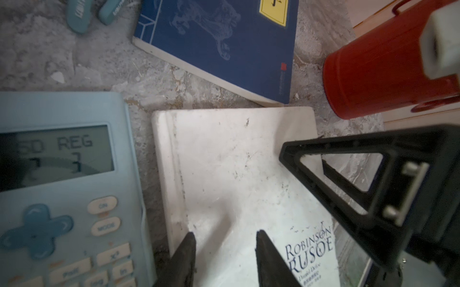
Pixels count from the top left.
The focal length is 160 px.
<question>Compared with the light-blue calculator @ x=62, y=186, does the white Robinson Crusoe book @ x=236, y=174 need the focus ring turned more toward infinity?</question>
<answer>Yes</answer>
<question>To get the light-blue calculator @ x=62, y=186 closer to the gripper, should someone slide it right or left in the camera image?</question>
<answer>Right</answer>
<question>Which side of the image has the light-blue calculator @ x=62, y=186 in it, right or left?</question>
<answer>Left</answer>
